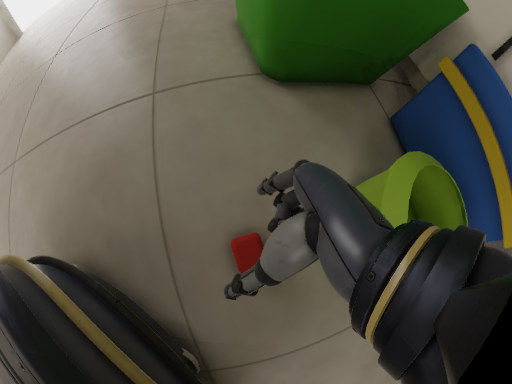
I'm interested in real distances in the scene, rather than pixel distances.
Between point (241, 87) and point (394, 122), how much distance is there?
16.22 inches

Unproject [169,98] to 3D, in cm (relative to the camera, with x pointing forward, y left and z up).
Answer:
(37.1, 19.4, 20.9)

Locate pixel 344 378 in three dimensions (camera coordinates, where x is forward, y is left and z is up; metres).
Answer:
(0.260, -0.200, -0.421)

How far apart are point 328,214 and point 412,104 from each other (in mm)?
482

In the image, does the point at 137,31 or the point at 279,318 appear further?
the point at 137,31

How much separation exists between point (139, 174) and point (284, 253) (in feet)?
1.095

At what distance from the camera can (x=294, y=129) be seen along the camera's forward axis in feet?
1.255

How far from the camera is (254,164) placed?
0.354 metres

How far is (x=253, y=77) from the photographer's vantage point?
40.8 centimetres

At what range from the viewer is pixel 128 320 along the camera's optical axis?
0.575 ft

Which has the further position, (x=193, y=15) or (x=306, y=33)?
(x=193, y=15)

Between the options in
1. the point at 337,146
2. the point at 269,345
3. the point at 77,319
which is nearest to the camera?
the point at 77,319

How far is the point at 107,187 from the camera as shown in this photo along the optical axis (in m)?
0.310

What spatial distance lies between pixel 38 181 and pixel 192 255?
495mm

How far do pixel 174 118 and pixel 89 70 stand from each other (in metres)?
0.449

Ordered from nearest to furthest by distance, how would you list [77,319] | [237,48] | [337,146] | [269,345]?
[77,319]
[269,345]
[337,146]
[237,48]

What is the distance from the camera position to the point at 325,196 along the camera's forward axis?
97 millimetres

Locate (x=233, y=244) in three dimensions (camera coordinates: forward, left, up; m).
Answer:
(0.288, 0.034, -0.080)

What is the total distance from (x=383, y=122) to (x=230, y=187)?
44.2cm

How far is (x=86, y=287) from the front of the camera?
17.7cm

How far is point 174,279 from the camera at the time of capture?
0.948ft

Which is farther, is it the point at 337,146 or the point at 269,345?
the point at 337,146

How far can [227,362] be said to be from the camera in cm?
25.8
